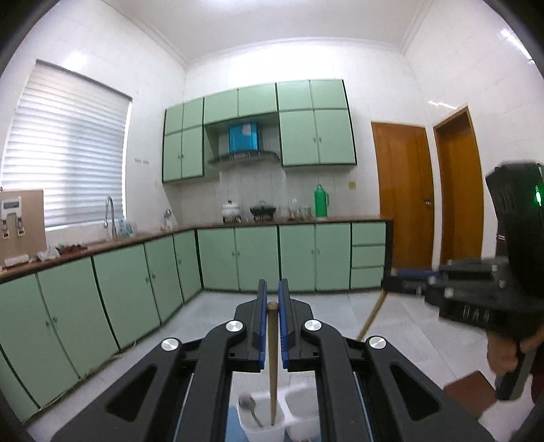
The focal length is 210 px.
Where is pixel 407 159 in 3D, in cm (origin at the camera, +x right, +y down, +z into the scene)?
(181.3, -95.6, 222.1)

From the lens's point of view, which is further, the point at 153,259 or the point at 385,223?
the point at 385,223

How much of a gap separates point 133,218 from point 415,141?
3648 millimetres

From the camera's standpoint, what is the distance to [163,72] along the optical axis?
204.1 centimetres

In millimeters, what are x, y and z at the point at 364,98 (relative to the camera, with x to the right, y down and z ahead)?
(1265, -1821, 2210)

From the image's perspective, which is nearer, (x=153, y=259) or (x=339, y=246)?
(x=153, y=259)

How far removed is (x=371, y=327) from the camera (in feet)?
4.49

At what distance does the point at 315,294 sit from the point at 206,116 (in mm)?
2427

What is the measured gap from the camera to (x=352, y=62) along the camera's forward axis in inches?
83.93

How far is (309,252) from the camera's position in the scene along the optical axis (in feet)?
6.80

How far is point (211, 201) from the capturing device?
9.088 feet

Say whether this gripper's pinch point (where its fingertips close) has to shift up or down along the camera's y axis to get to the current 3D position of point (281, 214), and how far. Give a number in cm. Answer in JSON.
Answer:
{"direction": "up", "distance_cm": 21.9}

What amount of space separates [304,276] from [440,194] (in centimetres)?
221.6

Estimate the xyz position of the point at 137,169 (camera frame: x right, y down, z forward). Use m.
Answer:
(-1.527, -0.709, 1.938)

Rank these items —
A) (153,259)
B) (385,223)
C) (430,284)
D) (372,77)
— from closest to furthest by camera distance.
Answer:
(430,284) → (153,259) → (385,223) → (372,77)

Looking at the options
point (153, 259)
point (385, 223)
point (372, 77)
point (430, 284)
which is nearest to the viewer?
point (430, 284)

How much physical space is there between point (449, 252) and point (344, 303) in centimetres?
174.0

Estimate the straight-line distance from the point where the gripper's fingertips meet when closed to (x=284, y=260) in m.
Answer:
2.02

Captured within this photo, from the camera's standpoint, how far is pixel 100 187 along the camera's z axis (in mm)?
1440

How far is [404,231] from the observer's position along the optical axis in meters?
2.35

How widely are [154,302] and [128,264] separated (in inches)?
16.91

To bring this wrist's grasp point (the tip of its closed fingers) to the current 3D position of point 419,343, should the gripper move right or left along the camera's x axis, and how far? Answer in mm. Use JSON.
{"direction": "right", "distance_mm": 1032}

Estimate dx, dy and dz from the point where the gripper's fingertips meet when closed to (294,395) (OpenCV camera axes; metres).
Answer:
(0.041, 0.260, 0.156)

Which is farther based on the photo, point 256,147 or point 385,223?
point 256,147

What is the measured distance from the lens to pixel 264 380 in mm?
973

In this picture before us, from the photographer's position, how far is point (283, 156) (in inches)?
82.21

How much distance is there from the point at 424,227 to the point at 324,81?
7.421ft
